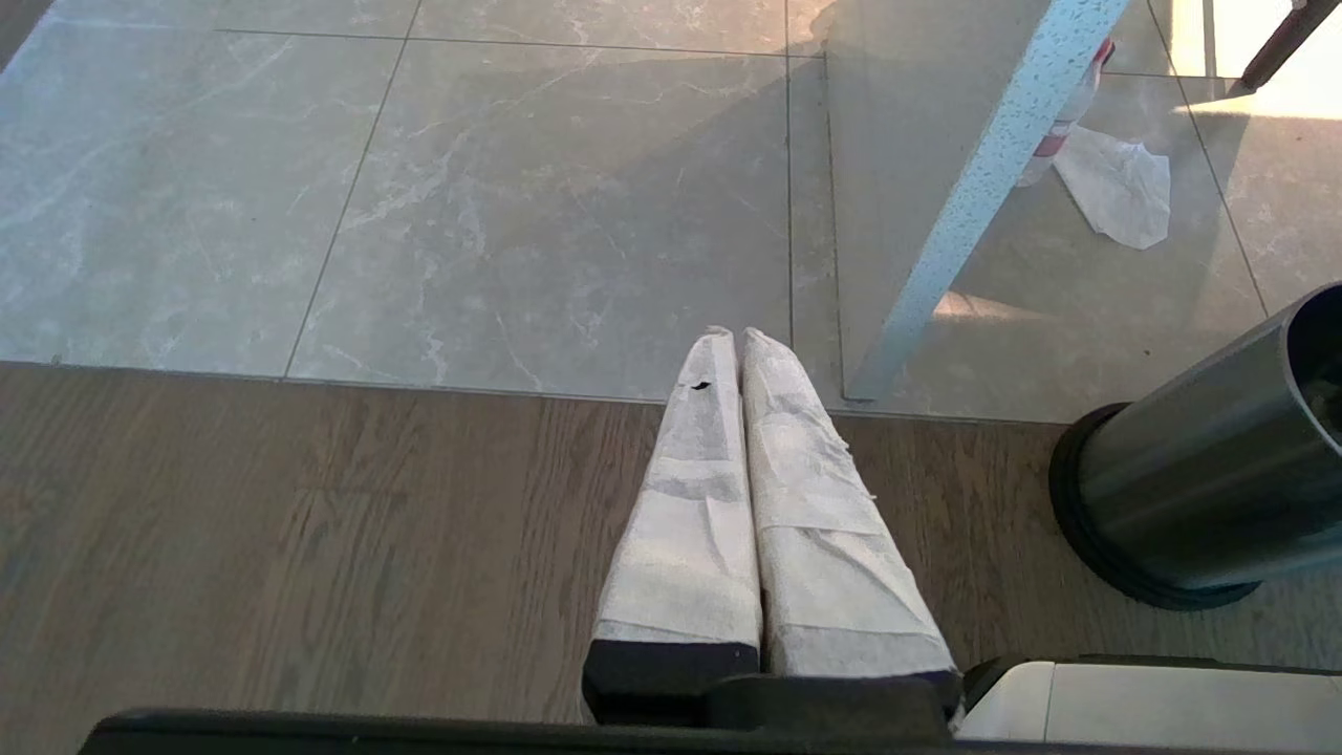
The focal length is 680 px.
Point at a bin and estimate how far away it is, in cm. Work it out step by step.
Location: (1195, 473)
Edge pixels: (1183, 374), (1289, 570)
Span in pixels = √((1289 − 1183)² + (570 − 374)²) = 223 px
Real span ≈ 18.1 cm
Distance from the camera = focal length × real span ÷ span in pixels = 680 × 18.1 ÷ 223 = 55.2 cm
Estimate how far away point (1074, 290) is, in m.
0.879
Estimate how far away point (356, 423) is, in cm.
78.7
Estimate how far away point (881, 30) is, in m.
0.720
